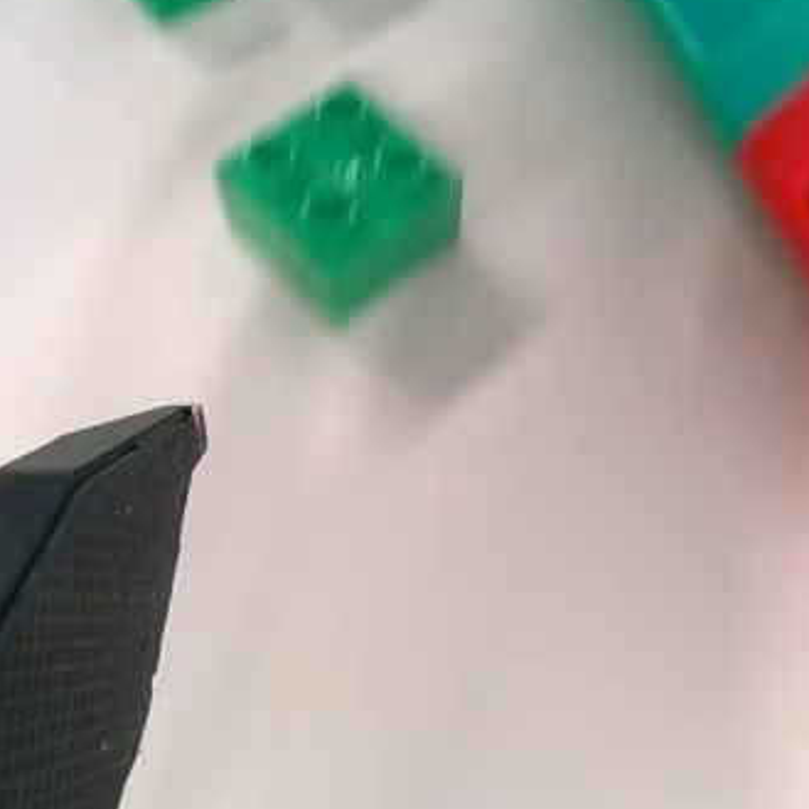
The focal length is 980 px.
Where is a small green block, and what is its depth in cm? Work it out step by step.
Location: (335, 195)
Opposite edges: (289, 120), (400, 277)
Size in pixels = sqrt((400 - 289)^2 + (277 - 120)^2) = 192 px
Actual size: about 3.5 cm
Distance = focal length * actual size / size in pixels = 980 * 3.5 / 192 = 17.9 cm
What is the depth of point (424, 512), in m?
0.167
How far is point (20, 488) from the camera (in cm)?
7.4
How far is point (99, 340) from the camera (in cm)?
18.1
